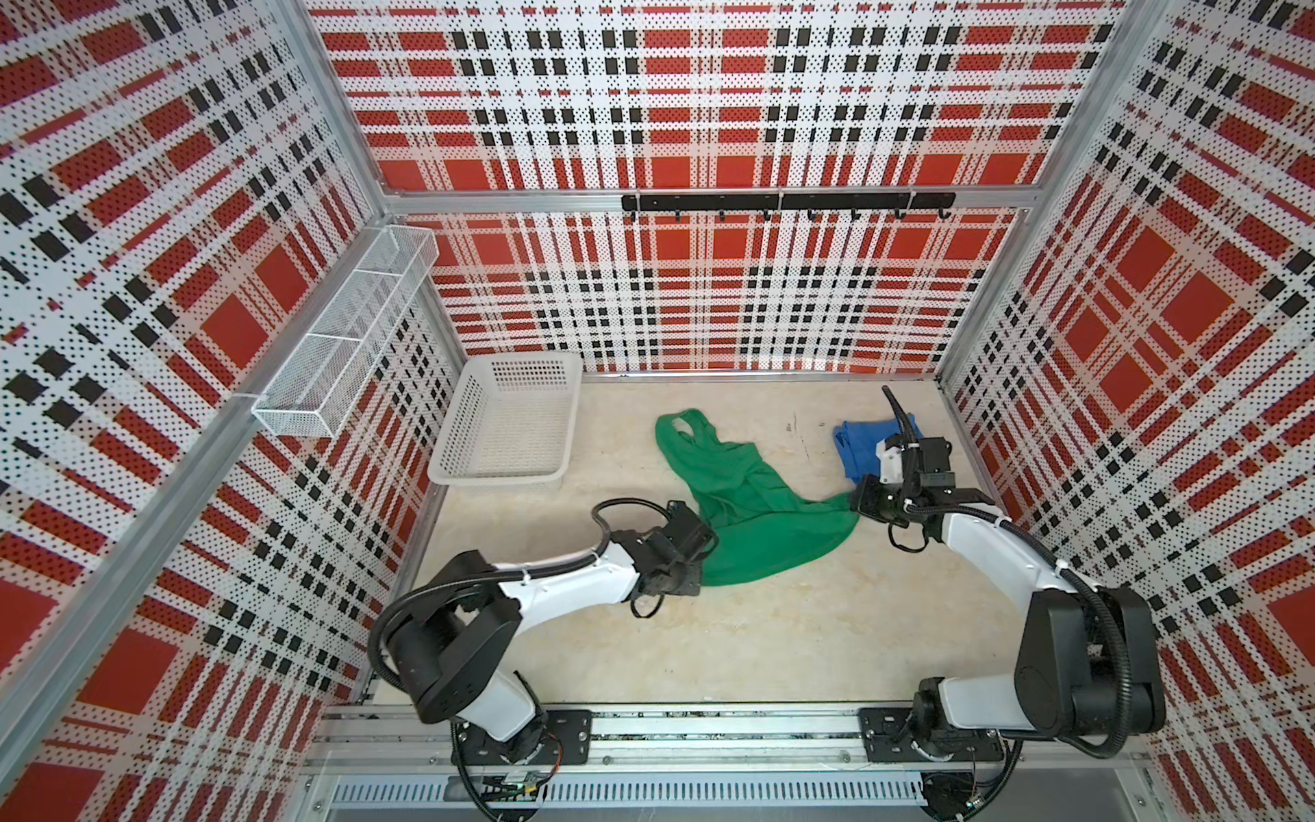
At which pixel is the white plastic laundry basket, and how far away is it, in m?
(509, 419), 1.152 m
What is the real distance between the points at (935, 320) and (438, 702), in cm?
117.2
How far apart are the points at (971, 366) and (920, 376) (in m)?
0.118
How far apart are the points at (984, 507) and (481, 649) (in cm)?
58.0
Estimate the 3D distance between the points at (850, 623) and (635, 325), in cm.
76.9
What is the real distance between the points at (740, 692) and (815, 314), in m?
0.803
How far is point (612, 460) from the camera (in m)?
1.085
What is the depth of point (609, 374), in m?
1.296
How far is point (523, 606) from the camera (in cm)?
46.9
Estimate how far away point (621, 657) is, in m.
0.825
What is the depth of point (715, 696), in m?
0.787
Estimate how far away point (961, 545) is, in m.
0.601
